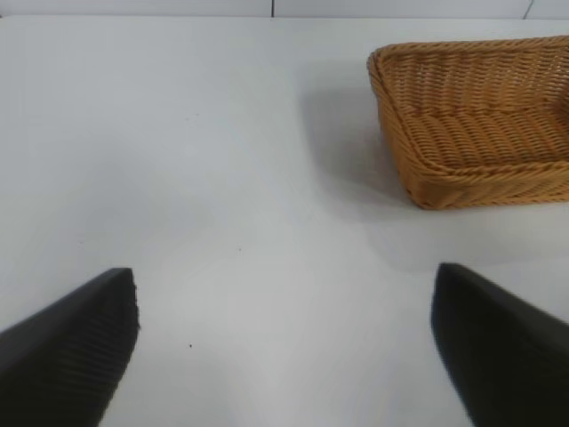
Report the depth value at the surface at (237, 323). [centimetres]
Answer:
38.0
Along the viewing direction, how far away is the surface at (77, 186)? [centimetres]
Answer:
46.0
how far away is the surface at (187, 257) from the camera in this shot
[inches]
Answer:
16.4
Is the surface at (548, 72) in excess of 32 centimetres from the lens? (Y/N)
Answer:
Y
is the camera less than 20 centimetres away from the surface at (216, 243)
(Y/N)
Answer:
N
